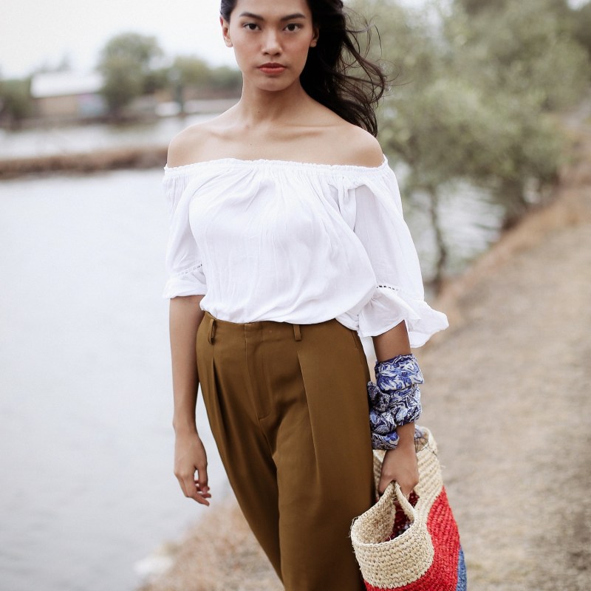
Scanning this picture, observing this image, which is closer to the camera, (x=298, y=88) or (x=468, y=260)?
(x=298, y=88)

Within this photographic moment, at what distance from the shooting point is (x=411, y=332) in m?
1.86

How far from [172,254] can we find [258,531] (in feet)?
2.67

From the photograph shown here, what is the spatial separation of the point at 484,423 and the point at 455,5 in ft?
30.7

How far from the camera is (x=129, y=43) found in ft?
231

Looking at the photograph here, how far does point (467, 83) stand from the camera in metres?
12.1

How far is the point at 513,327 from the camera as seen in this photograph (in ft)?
22.6

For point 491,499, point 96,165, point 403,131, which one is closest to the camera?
point 491,499

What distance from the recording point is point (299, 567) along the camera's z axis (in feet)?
5.87

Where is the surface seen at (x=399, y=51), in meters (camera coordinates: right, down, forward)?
(1.57, -3.70, 10.77)

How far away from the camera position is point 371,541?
1.69m

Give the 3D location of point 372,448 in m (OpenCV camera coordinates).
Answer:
(0.20, 0.39, 1.81)

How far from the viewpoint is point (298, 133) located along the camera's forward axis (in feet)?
5.86

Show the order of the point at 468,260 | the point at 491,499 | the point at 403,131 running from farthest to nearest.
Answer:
the point at 468,260 > the point at 403,131 > the point at 491,499

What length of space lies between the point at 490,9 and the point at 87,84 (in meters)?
47.4

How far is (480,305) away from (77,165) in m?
26.8

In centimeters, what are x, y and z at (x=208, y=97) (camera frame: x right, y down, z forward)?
(-778, -1772, 6375)

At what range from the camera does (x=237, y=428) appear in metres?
1.85

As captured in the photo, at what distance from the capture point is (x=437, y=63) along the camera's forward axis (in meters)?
11.5

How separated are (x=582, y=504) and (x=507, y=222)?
12.7 m

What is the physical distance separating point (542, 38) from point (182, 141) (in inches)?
714

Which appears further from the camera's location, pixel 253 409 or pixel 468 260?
pixel 468 260

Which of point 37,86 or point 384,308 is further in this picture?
point 37,86
